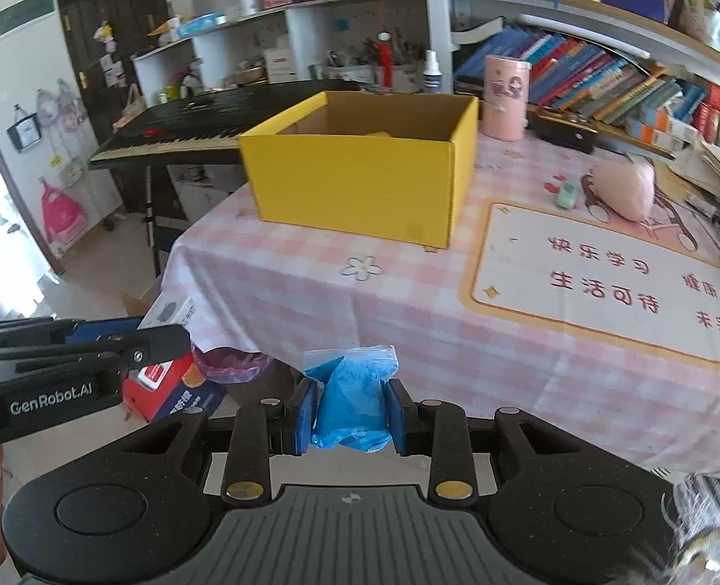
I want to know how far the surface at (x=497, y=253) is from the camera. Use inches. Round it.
Around 14 in
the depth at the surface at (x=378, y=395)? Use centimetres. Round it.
Around 13 cm
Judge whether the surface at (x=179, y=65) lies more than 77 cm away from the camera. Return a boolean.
True
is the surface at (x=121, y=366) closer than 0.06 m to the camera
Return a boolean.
False
